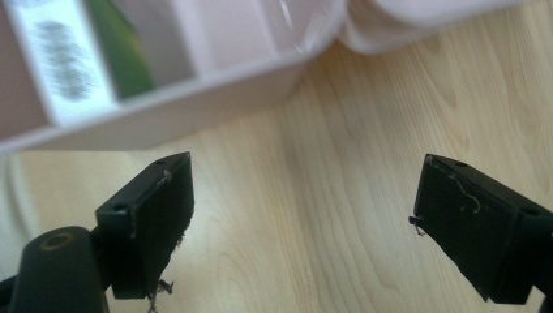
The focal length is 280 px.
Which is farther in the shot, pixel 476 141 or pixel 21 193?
pixel 476 141

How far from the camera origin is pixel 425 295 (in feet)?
0.789

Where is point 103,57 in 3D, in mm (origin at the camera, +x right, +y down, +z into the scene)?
(-80, -46, 131)

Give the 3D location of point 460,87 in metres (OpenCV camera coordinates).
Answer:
(0.159, -0.060, 0.243)

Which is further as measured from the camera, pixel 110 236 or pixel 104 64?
pixel 104 64

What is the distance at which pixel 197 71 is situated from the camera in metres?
0.225

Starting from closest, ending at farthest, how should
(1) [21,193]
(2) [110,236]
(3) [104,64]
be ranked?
(2) [110,236] → (3) [104,64] → (1) [21,193]

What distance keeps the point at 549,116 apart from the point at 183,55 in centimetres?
32.0

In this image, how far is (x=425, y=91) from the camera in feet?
0.788

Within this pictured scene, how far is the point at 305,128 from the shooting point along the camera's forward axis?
0.762 feet

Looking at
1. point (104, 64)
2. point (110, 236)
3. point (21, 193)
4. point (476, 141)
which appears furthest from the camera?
point (476, 141)

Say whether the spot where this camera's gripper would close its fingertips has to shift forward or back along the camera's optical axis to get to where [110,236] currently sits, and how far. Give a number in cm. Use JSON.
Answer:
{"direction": "back", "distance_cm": 4.8}

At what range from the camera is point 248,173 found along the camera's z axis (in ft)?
0.752

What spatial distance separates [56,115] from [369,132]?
0.208 metres

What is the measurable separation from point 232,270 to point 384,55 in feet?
0.713

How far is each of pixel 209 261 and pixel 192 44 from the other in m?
0.174

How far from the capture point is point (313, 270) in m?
0.233

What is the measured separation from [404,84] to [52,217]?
303mm

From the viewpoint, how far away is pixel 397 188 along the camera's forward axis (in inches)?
9.39

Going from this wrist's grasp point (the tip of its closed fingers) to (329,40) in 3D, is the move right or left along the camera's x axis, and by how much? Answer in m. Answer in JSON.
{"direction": "right", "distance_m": 0.035}

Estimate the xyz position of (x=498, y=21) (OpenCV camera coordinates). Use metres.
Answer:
(0.194, -0.117, 0.245)

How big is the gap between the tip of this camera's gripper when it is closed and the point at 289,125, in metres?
0.123

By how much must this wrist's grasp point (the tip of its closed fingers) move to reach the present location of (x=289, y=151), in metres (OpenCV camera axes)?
(0.003, -0.011, 0.119)

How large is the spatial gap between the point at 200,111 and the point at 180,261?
0.402ft

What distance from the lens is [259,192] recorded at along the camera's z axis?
0.230m

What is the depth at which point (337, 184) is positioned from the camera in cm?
23.5

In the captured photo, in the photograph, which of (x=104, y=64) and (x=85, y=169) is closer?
(x=104, y=64)
